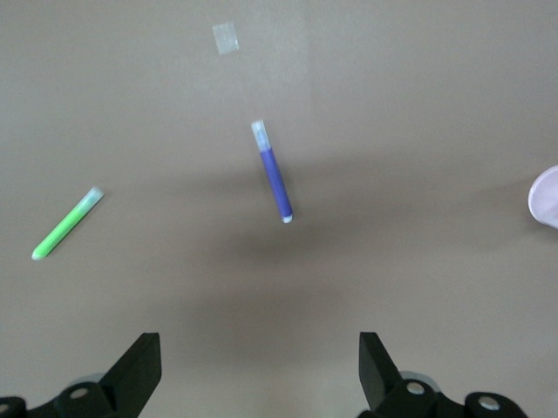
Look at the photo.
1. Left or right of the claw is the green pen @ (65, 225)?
Left.
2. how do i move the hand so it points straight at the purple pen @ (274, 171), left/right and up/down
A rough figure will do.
Right by 0 centimeters; up by 9 centimeters.
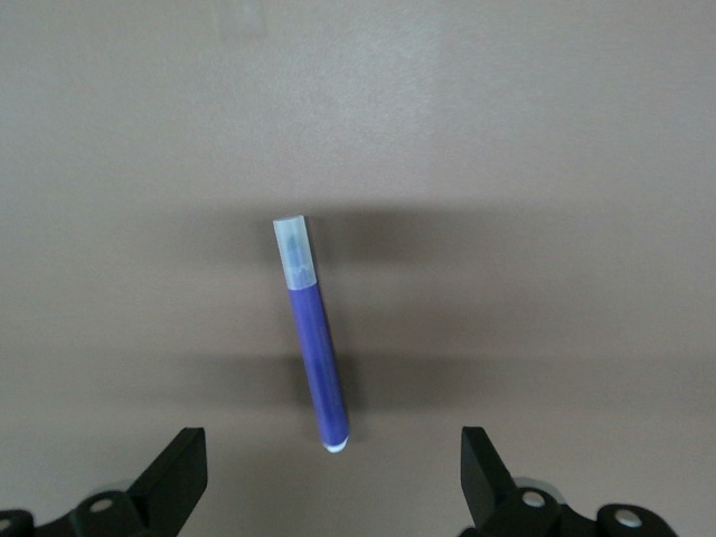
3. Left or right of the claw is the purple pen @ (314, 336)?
Left.
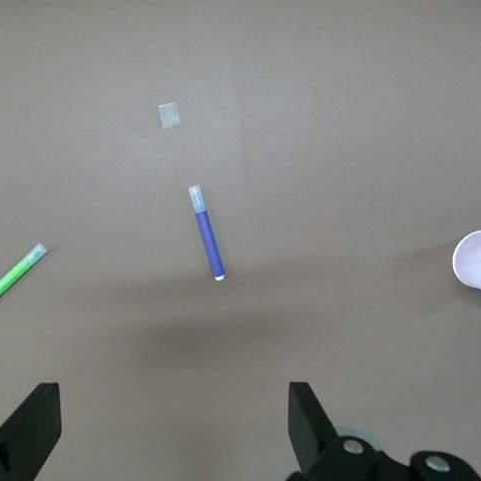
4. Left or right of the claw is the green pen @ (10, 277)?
Left.
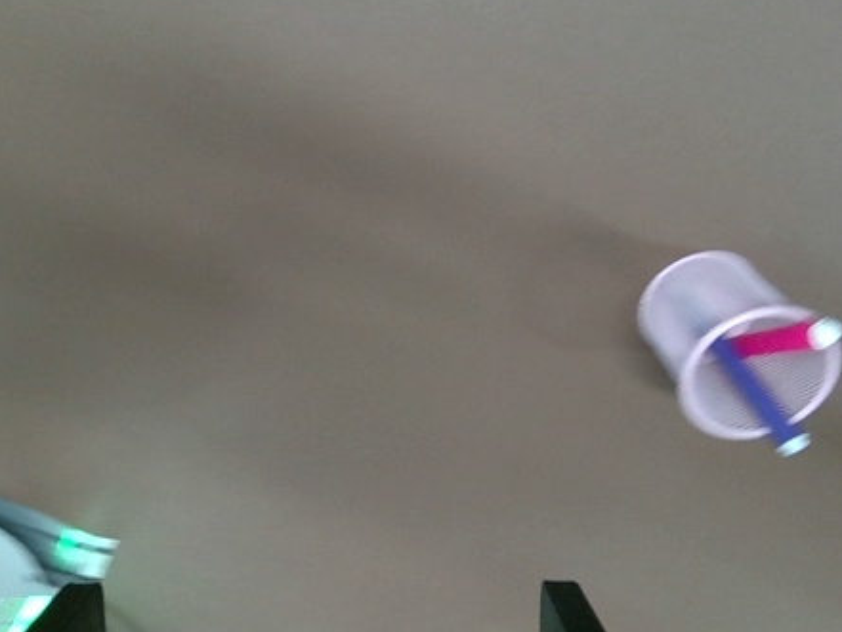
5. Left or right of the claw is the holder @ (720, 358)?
Right.
